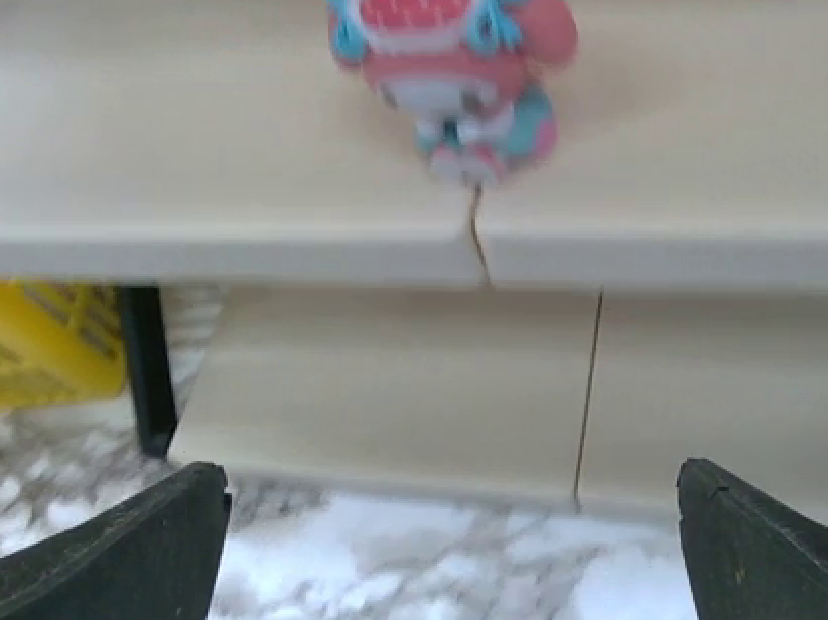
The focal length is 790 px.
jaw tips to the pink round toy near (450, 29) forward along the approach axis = 0.075 m.
